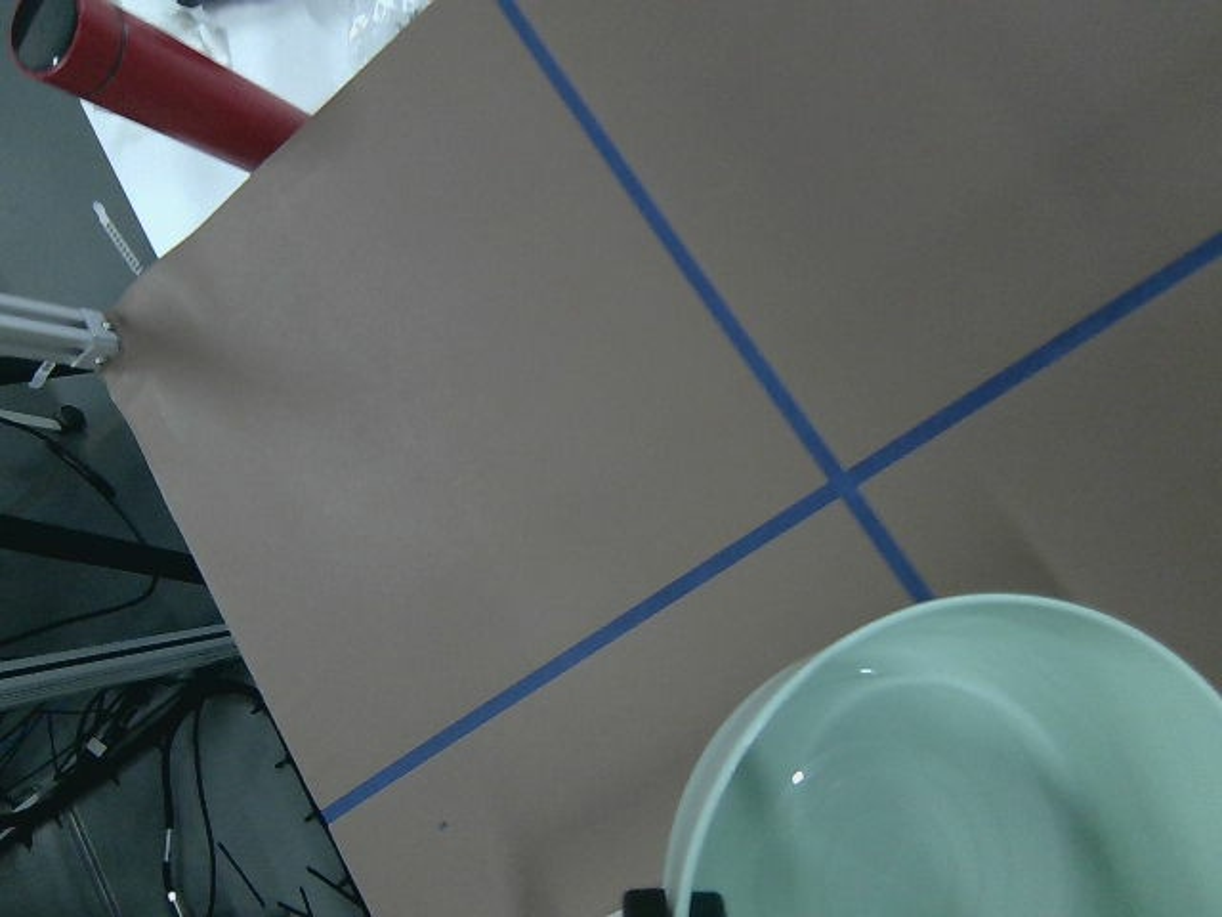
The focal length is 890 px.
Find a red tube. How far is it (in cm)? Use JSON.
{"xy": [90, 48], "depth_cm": 52.1}
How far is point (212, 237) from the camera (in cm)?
61.2
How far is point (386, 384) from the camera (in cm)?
55.9
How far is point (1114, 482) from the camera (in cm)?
41.6
